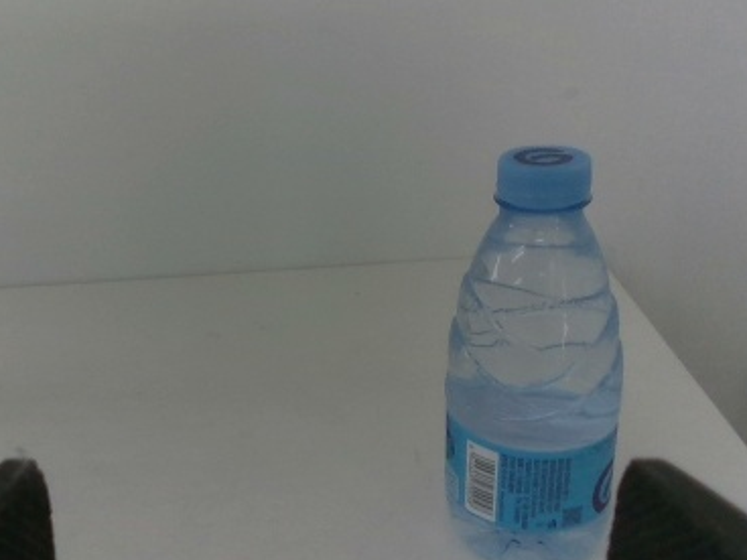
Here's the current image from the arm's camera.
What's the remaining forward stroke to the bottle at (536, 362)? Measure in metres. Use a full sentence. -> In the gripper's forward direction, the gap from the tips to the bottle at (536, 362) measures 0.203 metres.
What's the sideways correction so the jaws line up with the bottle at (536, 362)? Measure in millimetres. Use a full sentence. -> The lateral move that lines the hand up with the bottle at (536, 362) is 85 millimetres to the right.
